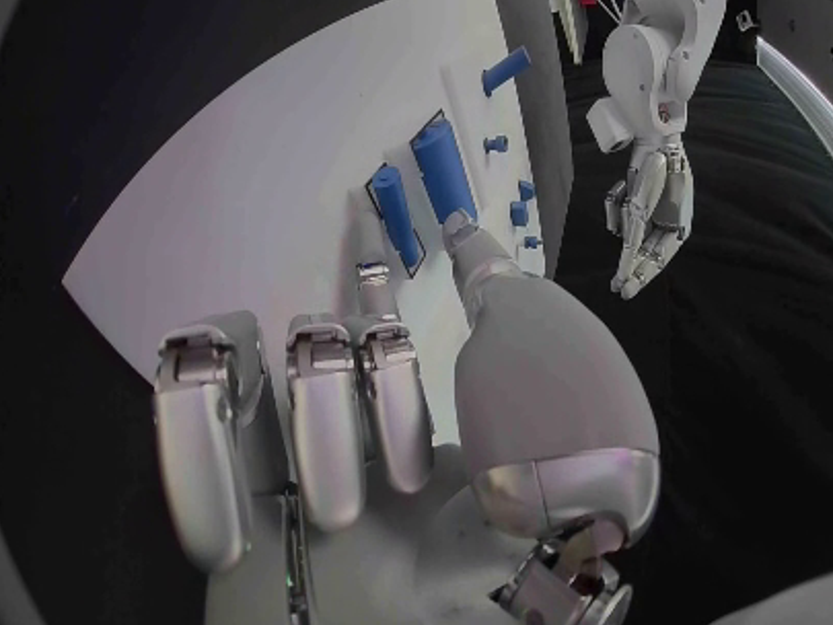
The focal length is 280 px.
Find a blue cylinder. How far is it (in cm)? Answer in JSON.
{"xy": [437, 153], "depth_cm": 14.7}
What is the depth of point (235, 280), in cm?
9.4
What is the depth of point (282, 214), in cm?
10.8
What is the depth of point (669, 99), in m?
0.210
